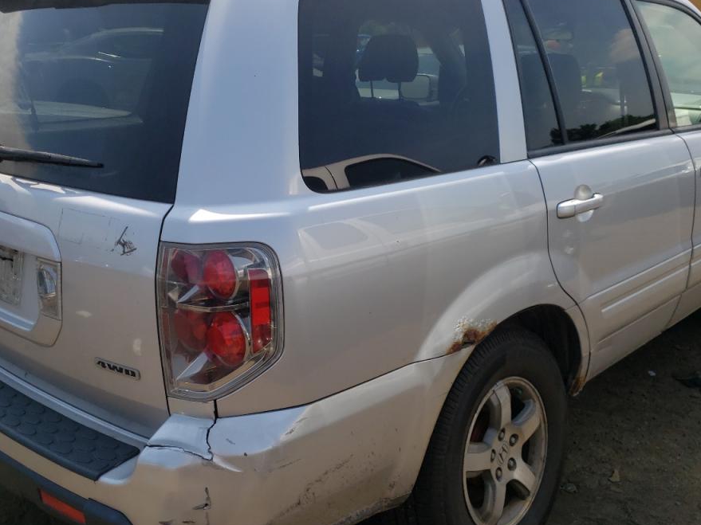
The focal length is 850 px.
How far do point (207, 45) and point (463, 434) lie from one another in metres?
1.27

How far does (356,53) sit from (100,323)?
0.96 m

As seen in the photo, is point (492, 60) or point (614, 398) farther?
point (614, 398)

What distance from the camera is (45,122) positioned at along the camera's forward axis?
7.66 feet

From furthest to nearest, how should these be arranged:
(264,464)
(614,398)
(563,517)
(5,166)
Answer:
(614,398)
(563,517)
(5,166)
(264,464)

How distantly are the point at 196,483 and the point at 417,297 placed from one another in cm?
72

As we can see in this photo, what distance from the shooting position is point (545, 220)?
263 centimetres

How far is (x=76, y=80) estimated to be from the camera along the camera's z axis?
2.32 metres

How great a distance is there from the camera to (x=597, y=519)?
3070 millimetres

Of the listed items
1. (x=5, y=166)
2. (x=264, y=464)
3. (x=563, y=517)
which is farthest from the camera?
(x=563, y=517)

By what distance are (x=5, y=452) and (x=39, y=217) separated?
0.63m

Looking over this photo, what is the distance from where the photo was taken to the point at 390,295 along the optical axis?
2127mm

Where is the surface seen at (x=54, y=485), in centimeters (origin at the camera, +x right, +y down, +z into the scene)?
(-73, 55, 209)

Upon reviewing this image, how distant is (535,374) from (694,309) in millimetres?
1612

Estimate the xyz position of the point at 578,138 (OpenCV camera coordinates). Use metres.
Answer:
(0.78, -0.43, 2.94)

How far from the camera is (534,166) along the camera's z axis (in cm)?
266

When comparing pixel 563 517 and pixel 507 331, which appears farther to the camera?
pixel 563 517

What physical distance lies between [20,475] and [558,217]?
173cm

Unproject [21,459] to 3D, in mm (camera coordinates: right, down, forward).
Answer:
(-844, 505, 2185)

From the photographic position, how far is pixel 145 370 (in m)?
1.97

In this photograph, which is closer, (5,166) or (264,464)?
(264,464)

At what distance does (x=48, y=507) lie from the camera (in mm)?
2150

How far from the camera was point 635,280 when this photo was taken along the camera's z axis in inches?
125
